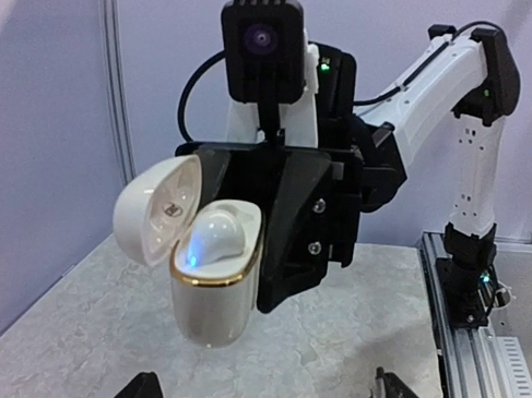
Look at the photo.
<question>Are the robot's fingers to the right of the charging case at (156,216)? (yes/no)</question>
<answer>yes</answer>
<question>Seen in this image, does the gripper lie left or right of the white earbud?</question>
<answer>right</answer>
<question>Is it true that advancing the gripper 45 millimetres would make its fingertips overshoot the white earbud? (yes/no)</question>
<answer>yes</answer>
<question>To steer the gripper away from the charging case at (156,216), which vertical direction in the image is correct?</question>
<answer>down</answer>
